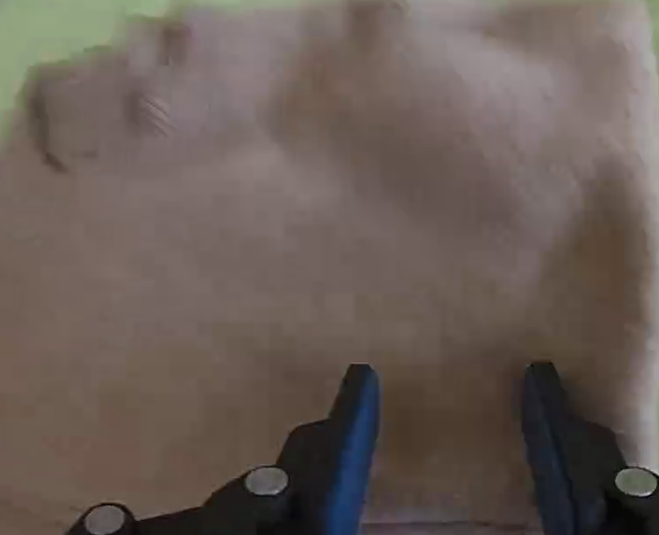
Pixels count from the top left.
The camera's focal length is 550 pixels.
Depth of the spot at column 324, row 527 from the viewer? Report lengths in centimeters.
7.6 centimeters, roughly.

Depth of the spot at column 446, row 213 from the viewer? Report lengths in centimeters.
14.3 centimeters, roughly.

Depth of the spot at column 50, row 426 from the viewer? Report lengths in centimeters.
19.5 centimeters, roughly.

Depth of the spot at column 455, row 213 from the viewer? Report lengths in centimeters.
14.2 centimeters, roughly.

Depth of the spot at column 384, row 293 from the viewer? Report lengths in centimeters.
14.5 centimeters, roughly.

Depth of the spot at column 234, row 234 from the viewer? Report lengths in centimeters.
17.8 centimeters, roughly.

